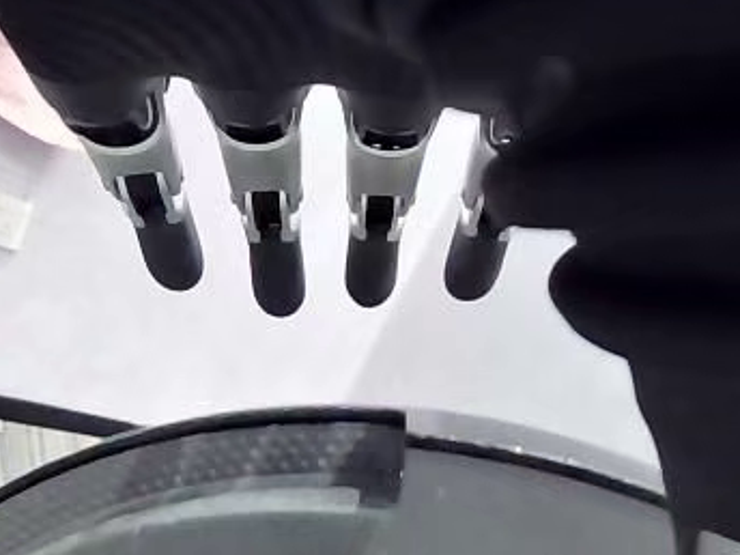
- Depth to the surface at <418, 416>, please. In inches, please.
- approximately 5.6 inches
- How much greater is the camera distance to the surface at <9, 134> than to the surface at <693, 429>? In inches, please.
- approximately 40.8 inches
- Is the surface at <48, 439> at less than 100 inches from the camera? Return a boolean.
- true
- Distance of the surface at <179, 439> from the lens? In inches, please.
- approximately 6.5 inches
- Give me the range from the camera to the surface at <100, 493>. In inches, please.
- approximately 6.2 inches
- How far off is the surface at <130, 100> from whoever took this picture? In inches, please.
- approximately 3.7 inches
